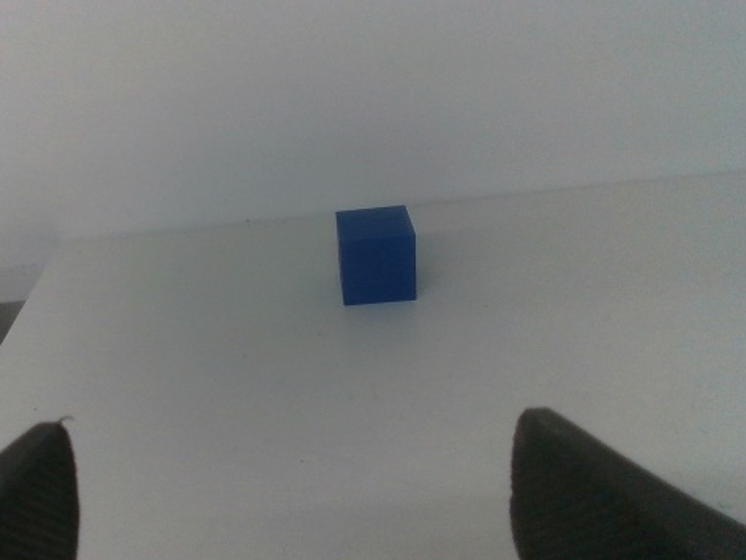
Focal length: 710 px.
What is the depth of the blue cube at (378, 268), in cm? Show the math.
Physical size ≈ 6.6 cm
Edge pixels: (373, 209), (381, 301)
Apparent size = √((381 − 373)² + (301 − 209)²) = 92 px
Depth = focal length × physical size ÷ apparent size = 710 × 6.6 ÷ 92 = 50.9 cm
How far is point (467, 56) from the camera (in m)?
0.584
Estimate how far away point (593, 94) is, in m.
0.599
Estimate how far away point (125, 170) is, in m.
0.635
